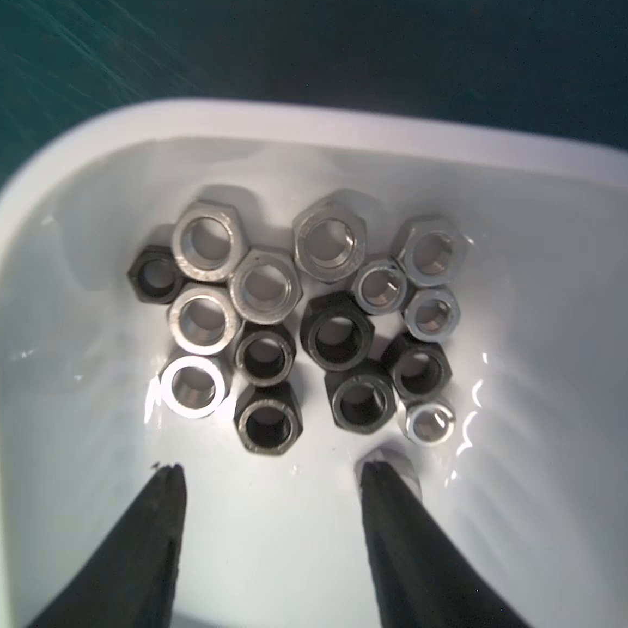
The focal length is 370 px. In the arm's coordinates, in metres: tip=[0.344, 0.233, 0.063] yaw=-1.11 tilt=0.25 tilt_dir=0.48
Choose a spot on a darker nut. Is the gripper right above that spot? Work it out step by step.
Darker nut: pixel (336, 324)
Going straight down, the gripper lands at: (265, 412)
Offset right in the image ≈ 0.025 m
Offset up in the image ≈ 0.031 m
Image right, in the arm's axes = (cos(yaw), sin(yaw)) = (cos(-1.11), sin(-1.11)) = (0.445, -0.896)
Image up, in the arm's axes = (-sin(yaw), cos(yaw)) = (0.896, 0.445)
Move = offset right × image right + offset up × image up = 0.025 × (0.445, -0.896) + 0.031 × (0.896, 0.445) = (0.039, -0.009) m
New position = tip + move = (0.344, 0.233) + (0.039, -0.009) = (0.383, 0.224) m
Distance to move = √(0.039² + (-0.009)²) = 0.040 m
Lined up (within 0.02 m)? 0.040 ≥ 0.02, so no
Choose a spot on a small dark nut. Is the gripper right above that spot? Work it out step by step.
Small dark nut: pixel (361, 395)
Going straight down, the gripper lands at: (265, 412)
Offset right in the image ≈ 0.036 m
Offset up in the image ≈ 0.005 m
Image right, in the arm's axes = (cos(yaw), sin(yaw)) = (cos(-1.11), sin(-1.11)) = (0.445, -0.896)
Image up, in the arm's axes = (-sin(yaw), cos(yaw)) = (0.896, 0.445)
Move = offset right × image right + offset up × image up = 0.036 × (0.445, -0.896) + 0.005 × (0.896, 0.445) = (0.021, -0.030) m
New position = tip + move = (0.344, 0.233) + (0.021, -0.030) = (0.365, 0.203) m
Distance to move = √(0.021² + (-0.030)²) = 0.037 m
Lined up (within 0.02 m)? 0.037 ≥ 0.02, so no
